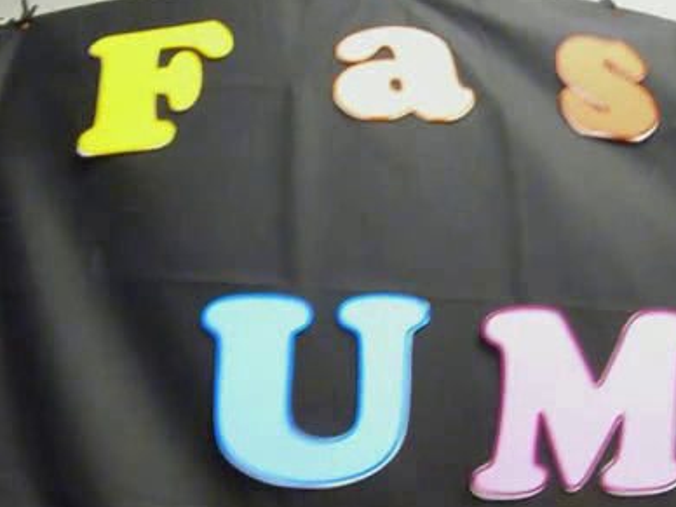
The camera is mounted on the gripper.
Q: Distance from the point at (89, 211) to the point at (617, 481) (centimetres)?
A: 99.0 cm
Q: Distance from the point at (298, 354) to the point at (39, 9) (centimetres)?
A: 113.1 cm
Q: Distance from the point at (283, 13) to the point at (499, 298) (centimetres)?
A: 73.6 cm
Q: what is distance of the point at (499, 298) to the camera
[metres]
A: 0.800 m
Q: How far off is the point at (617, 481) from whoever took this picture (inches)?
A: 27.2 in
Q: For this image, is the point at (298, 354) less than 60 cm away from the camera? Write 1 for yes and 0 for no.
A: 0
